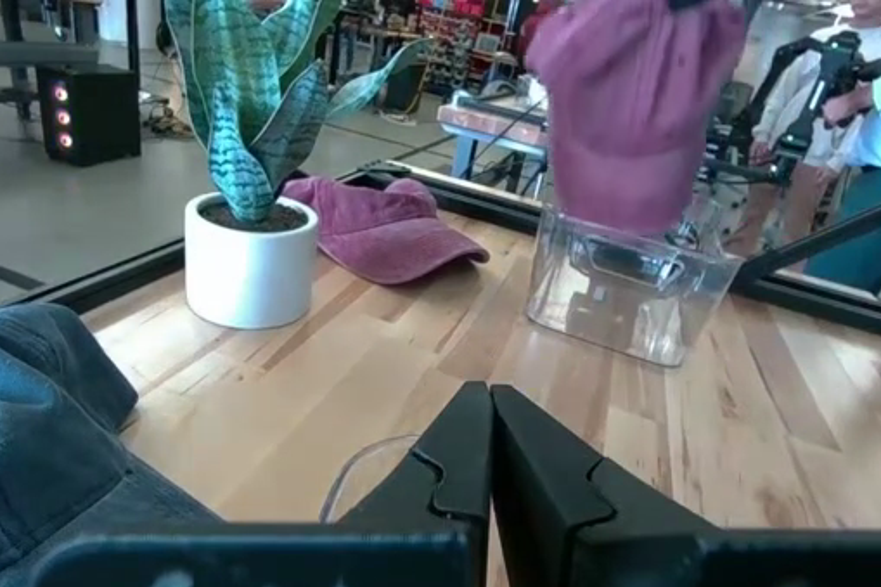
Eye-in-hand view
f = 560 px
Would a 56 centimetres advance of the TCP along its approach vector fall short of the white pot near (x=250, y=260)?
No
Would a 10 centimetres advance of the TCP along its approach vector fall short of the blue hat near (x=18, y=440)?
No
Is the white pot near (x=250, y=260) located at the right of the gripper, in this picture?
No
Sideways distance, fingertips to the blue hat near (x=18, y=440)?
Left: 0.170 metres
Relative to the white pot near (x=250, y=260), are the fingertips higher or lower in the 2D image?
Lower
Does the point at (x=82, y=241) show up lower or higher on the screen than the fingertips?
Higher
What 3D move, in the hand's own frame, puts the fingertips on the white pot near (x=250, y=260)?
Left: 0.150 metres, down: 0.041 metres, forward: 0.286 metres
